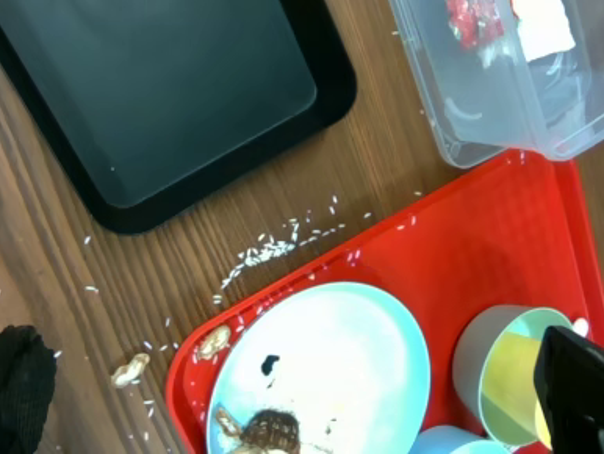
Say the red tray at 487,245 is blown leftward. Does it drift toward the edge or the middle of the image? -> The middle
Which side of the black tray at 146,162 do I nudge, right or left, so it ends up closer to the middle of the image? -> Left
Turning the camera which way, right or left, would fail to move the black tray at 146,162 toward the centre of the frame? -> Right
